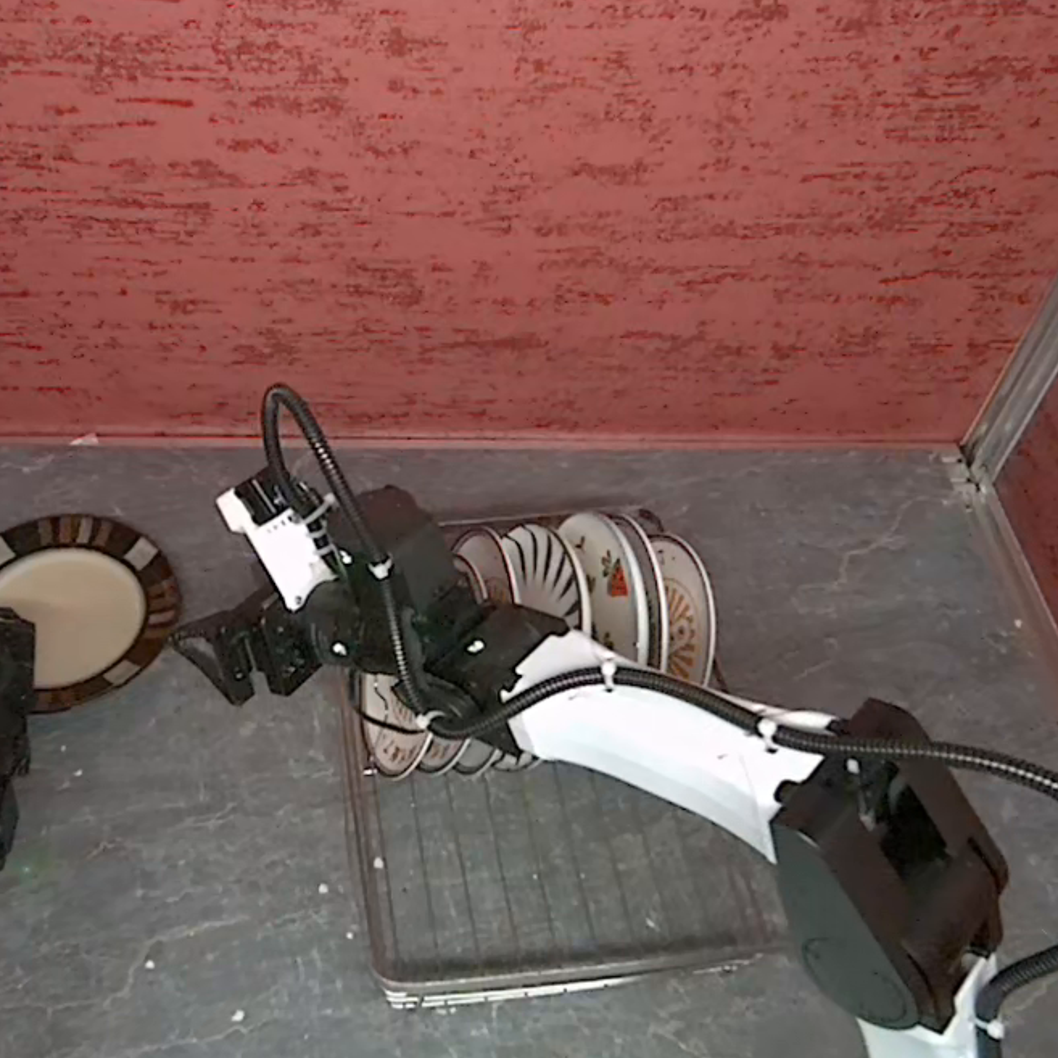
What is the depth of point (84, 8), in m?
0.913
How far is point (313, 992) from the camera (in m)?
0.877
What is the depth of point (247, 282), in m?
1.119
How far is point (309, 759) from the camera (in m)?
1.001
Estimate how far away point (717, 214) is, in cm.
106.2
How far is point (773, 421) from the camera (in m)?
1.263
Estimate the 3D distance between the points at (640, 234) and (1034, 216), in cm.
36.5
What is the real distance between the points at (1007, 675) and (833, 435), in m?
0.335
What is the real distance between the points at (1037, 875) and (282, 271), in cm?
83.5
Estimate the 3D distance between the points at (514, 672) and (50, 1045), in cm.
46.9
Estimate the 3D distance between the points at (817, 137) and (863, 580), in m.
0.422
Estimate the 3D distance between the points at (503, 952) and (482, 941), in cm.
1.9
